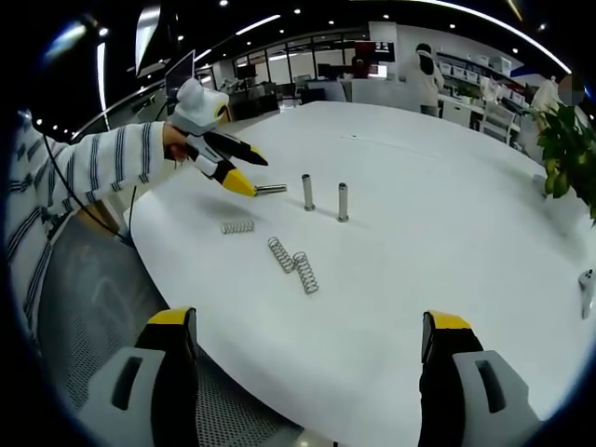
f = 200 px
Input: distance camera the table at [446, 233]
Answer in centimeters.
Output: 24.0 centimeters
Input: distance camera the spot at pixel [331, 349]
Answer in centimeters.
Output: 16.2 centimeters
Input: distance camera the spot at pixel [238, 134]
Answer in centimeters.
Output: 70.6 centimeters
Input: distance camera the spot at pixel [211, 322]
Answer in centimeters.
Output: 19.0 centimeters
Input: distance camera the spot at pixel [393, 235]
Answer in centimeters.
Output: 25.3 centimeters
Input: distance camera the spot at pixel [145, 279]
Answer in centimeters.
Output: 25.6 centimeters
